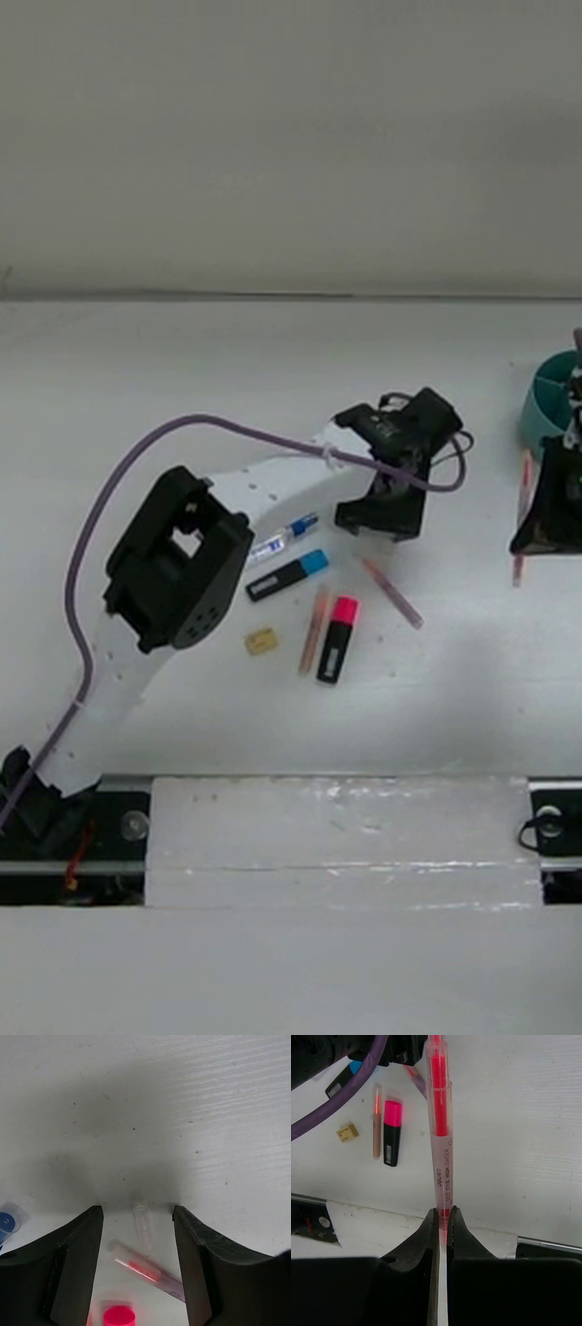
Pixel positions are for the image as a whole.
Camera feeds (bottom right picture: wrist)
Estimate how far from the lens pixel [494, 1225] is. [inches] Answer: 15.3
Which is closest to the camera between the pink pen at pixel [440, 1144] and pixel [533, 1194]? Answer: pink pen at pixel [440, 1144]
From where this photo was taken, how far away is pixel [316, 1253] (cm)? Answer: 65.7
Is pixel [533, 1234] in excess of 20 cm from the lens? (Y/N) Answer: Y
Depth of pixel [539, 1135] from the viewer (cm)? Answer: 29.8
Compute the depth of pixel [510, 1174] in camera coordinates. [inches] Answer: 13.3
